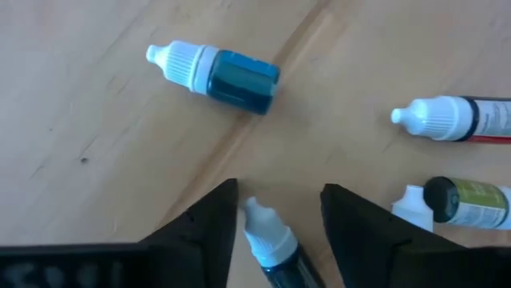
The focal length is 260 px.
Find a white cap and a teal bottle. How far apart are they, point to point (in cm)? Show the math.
White cap: at (272, 239), depth ≈ 9.5 cm
Teal bottle: at (220, 74), depth ≈ 8.8 cm
Offset in the image plane ≈ 6.2 cm
Depth offset = 9.5 - 8.8 = 0.7 cm
Straight-line distance = √(offset in the image plane² + depth offset²) = √(6.2² + 0.7²) = 6.2 cm
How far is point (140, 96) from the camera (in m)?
0.103
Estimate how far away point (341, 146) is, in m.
0.110
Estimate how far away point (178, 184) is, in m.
0.107
